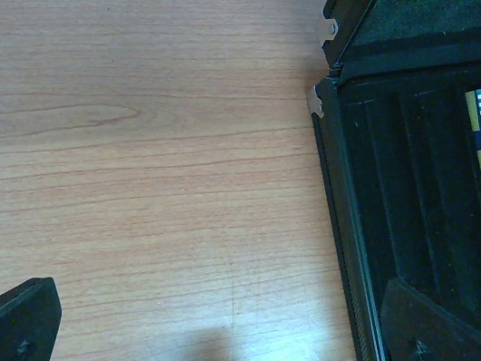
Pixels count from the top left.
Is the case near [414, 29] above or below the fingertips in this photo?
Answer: Above.
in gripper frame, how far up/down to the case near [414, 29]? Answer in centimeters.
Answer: Up by 6.1 cm.
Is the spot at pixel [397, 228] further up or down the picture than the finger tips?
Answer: Up.
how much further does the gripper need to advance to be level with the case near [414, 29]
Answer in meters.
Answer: 0.139 m.
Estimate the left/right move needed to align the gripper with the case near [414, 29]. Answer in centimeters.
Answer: Right by 10.7 cm.
